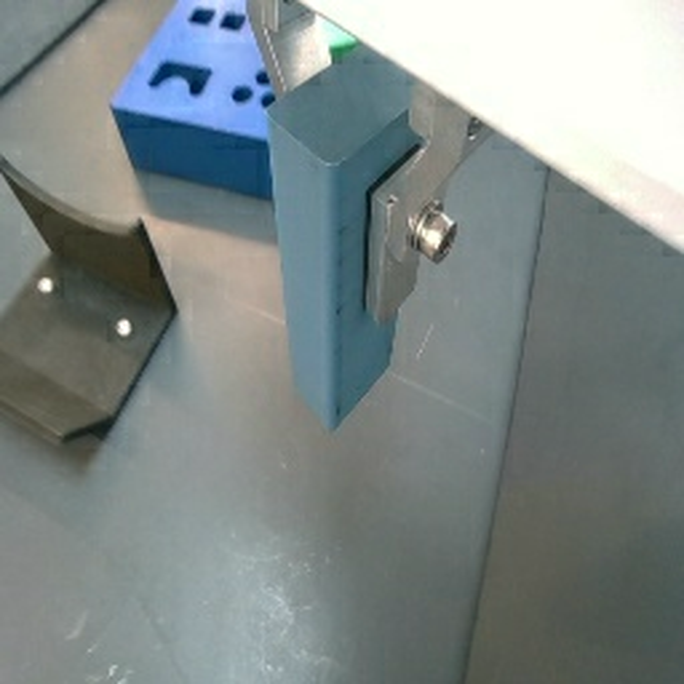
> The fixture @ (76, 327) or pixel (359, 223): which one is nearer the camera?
Pixel (359, 223).
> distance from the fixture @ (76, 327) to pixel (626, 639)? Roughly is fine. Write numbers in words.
Thirty-six centimetres.
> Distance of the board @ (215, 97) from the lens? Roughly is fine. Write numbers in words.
Thirty-five centimetres.
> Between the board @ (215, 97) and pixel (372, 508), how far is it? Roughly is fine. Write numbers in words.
Twenty-eight centimetres.
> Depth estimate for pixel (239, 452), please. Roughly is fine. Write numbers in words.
Twenty-eight centimetres.
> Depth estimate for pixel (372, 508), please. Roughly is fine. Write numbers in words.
Twenty-six centimetres.
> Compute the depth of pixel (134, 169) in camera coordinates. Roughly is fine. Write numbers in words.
Thirty-nine centimetres.
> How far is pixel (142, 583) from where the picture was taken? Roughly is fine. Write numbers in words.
Twenty-five centimetres.
